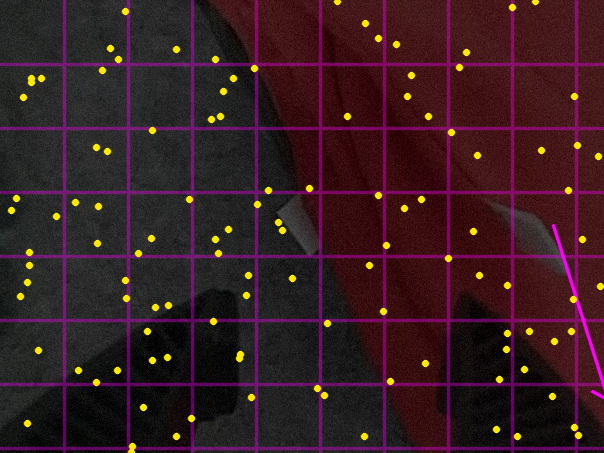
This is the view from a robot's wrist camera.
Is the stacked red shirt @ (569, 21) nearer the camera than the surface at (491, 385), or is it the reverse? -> surface at (491, 385)
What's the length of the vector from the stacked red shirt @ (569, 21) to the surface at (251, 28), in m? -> 0.071
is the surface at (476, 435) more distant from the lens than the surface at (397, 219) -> No.
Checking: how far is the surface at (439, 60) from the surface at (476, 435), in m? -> 0.080
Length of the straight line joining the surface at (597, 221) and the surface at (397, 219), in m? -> 0.043
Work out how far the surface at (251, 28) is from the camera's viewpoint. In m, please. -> 0.168
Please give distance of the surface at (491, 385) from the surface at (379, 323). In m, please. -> 0.074
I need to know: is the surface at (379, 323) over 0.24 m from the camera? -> No.
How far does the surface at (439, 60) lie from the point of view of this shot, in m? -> 0.156
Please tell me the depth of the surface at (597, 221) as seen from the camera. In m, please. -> 0.171
